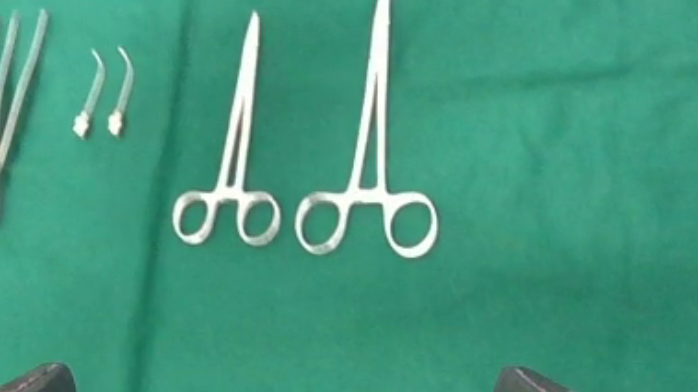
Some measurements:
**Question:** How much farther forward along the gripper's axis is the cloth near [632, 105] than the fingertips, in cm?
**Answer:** 17.7 cm

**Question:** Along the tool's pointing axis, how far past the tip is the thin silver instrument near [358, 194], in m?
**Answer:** 0.172 m

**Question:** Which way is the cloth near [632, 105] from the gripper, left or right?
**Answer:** Right

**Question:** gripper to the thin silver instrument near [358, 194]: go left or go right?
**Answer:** Right

